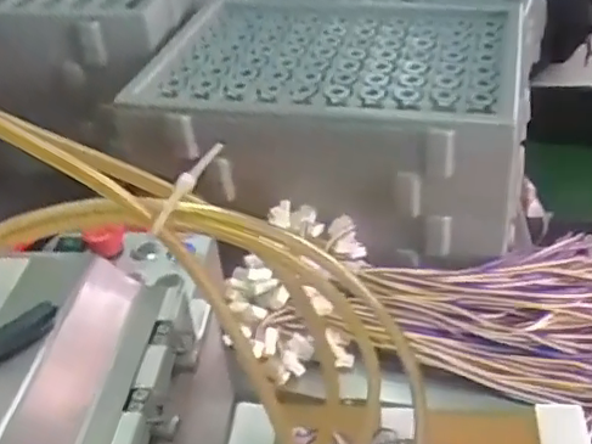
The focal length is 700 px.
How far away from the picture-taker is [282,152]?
27.03 inches

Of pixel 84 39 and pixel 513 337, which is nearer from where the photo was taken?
pixel 513 337

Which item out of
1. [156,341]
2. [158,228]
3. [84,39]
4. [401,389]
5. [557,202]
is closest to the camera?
[158,228]

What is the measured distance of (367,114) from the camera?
0.65 metres

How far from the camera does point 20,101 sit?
0.89m

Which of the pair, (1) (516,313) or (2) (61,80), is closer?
(1) (516,313)

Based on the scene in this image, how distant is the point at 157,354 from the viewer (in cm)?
37.9

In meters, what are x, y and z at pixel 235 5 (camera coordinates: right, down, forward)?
(-0.075, -0.271, 0.885)

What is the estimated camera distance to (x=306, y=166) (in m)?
0.69

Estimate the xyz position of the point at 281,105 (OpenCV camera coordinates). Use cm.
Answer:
(-1.4, -11.4, 68.8)

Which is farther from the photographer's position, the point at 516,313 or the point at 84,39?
the point at 84,39

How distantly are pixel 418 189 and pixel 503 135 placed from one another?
0.316 ft

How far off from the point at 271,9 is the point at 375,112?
0.29 meters

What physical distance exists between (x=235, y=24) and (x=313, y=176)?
0.28m

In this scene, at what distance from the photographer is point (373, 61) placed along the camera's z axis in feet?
2.49

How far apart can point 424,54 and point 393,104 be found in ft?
0.39

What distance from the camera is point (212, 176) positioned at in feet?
2.38

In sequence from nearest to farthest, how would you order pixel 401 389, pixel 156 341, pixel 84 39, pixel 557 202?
1. pixel 156 341
2. pixel 401 389
3. pixel 84 39
4. pixel 557 202

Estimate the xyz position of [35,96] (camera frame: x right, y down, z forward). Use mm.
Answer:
(-312, -151, 874)

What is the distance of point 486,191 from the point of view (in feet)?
2.25

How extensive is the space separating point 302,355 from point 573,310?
26.2cm

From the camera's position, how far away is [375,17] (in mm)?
836

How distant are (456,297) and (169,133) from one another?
327mm
